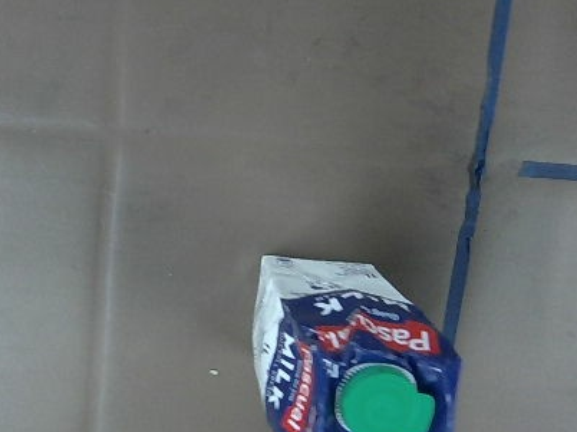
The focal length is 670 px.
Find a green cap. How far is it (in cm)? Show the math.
Position in the image: (379, 406)
Opposite edges: (335, 404), (434, 404)
Size in pixels = 434 - 335 = 99 px
Physical size ≈ 3.8 cm
Distance = focal length * physical size / size in pixels = 670 * 3.8 / 99 = 25.7 cm
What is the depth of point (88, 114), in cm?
42.3
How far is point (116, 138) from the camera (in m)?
0.426
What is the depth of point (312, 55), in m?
0.415
